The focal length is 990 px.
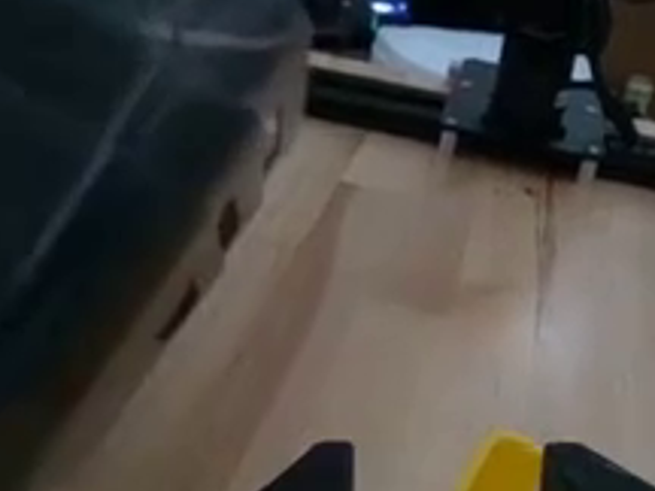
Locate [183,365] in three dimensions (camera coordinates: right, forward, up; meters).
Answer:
(-0.066, 0.458, -0.056)

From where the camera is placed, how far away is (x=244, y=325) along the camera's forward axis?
498 mm

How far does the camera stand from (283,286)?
0.547m

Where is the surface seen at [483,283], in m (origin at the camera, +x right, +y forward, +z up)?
(0.094, 0.585, -0.023)

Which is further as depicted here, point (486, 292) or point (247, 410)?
point (486, 292)

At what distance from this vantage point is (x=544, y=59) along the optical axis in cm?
74.3

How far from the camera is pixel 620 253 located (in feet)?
2.169

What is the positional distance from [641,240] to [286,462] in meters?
0.386

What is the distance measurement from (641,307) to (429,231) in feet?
0.473

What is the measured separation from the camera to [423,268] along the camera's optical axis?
1.952ft

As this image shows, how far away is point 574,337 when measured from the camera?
54.1 centimetres

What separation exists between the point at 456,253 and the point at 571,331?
0.102 meters

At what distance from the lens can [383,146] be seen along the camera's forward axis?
786 millimetres

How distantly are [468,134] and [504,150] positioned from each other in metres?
0.032

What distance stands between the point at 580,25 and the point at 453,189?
6.03 inches

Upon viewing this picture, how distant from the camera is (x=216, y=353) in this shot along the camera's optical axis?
47.4 centimetres

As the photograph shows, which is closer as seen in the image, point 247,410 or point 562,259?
point 247,410

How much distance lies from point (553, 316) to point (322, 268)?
136mm

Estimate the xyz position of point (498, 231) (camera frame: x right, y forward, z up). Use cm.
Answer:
(11.6, 66.3, 0.8)

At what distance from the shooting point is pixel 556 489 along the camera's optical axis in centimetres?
9.6
